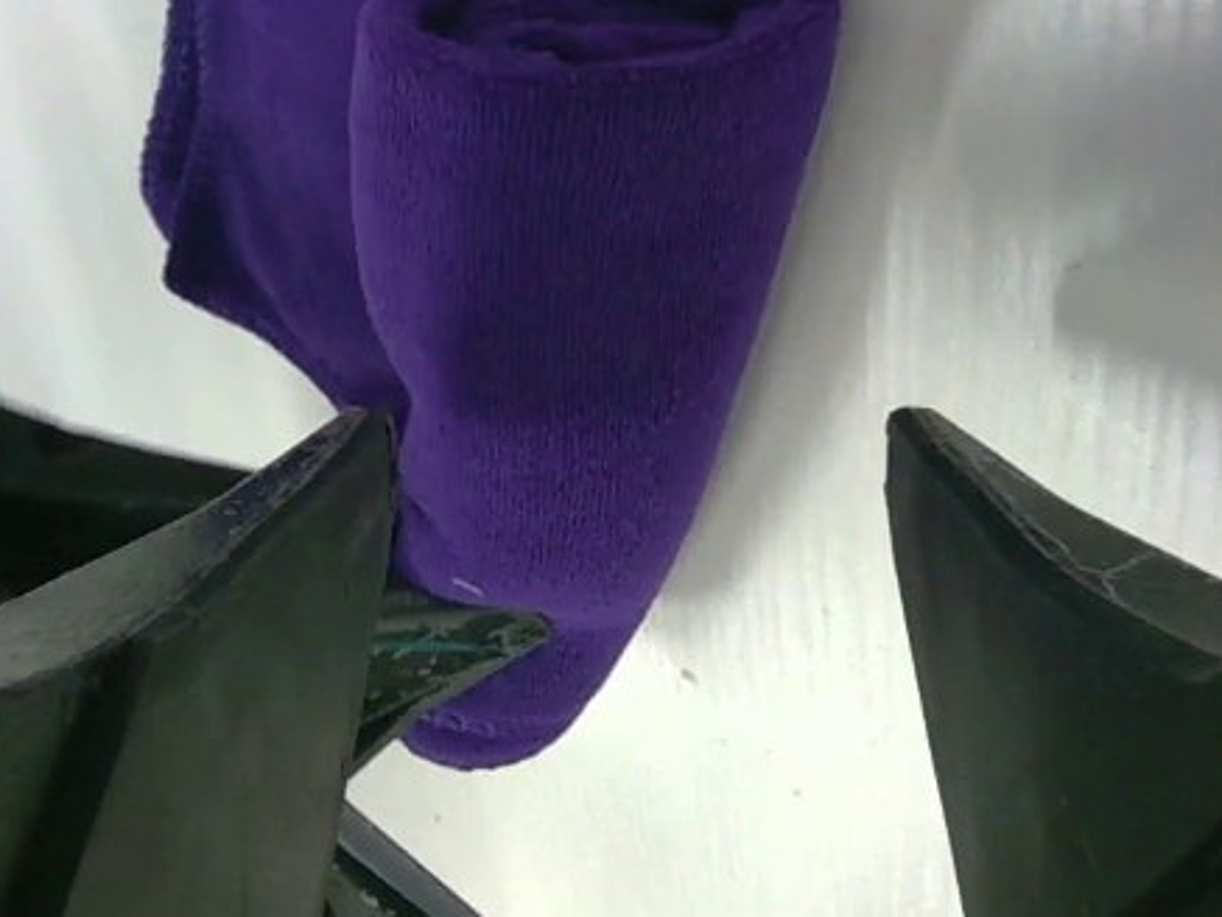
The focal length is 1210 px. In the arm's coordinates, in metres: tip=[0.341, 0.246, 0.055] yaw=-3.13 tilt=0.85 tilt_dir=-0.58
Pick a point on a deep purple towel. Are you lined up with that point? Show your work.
Deep purple towel: pixel (501, 51)
Spot straight below the gripper: (855, 306)
Error right in the image ~ -0.022 m
Error up in the image ~ 0.043 m
Image right, in the arm's axes = (cos(yaw), sin(yaw)) = (cos(-3.13), sin(-3.13)) = (-1.000, -0.012)
Image up, in the arm's axes = (-sin(yaw), cos(yaw)) = (0.012, -1.000)
Move = error right * image right + error up * image up = -0.022 * (-1.000, -0.012) + 0.043 * (0.012, -1.000) = (0.023, -0.043) m
Goal = tip + move = (0.341, 0.246) + (0.023, -0.043) = (0.364, 0.203) m
Distance to move = sqrt(0.023**2 + (-0.043)**2) = 0.049 m
Lined up (within 0.02 m)? 0.049 >= 0.02, so no
